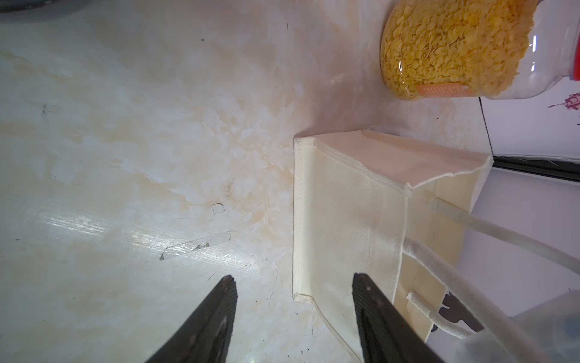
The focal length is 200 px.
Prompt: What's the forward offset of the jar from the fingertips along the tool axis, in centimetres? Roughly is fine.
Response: 17

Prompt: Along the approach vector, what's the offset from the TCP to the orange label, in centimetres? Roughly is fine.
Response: 22

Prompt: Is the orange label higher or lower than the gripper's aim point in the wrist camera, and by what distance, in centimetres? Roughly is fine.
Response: up: 6

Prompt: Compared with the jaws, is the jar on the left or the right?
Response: right

